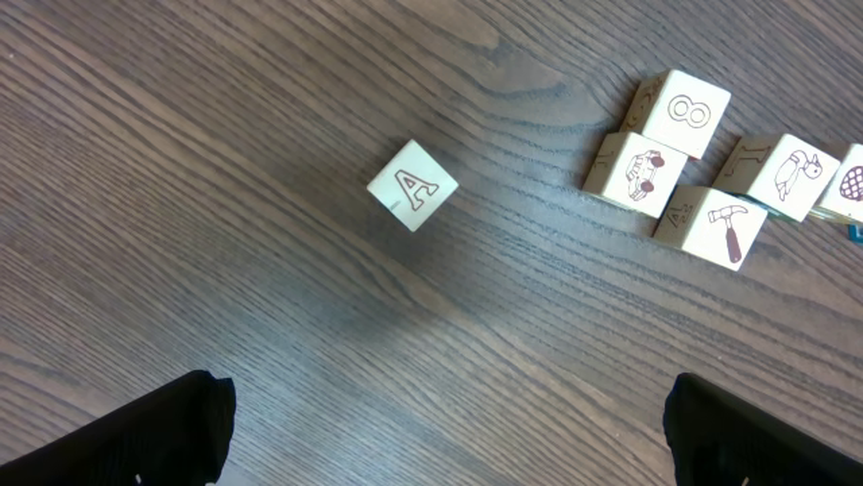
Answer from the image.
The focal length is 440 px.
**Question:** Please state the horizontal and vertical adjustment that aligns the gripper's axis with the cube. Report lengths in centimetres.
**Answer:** left: 0.8 centimetres; up: 1.1 centimetres

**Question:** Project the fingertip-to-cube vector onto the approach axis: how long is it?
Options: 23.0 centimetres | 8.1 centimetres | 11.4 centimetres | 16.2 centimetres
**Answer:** 11.4 centimetres

